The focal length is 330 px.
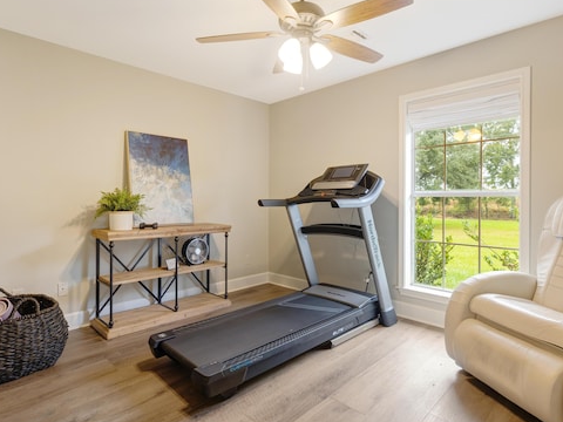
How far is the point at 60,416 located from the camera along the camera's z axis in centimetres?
176

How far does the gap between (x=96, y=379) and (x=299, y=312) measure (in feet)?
5.03

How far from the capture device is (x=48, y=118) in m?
2.81

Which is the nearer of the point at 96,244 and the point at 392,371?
the point at 392,371

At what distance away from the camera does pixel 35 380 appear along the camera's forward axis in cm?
210

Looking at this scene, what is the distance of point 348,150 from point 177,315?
8.22 ft

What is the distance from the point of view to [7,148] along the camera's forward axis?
8.61ft

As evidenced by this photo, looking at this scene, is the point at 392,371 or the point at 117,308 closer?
the point at 392,371

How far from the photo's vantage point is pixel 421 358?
7.88ft

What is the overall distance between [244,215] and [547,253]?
3133 millimetres

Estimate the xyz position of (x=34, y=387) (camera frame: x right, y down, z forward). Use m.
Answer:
(-1.53, 1.10, 2.03)

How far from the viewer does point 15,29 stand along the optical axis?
2.61 meters

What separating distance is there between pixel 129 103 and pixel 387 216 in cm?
286

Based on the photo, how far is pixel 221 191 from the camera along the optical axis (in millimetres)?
4071

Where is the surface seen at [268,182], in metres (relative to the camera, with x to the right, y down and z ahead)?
(-0.19, -0.40, 4.60)

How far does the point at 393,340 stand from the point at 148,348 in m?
1.98

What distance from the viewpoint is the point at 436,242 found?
3.20 m

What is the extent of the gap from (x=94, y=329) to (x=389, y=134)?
3358mm

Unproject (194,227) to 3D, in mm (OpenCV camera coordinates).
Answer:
(-886, 175, 3316)

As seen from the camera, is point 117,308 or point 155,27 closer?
point 155,27

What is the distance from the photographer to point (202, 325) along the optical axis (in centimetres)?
255
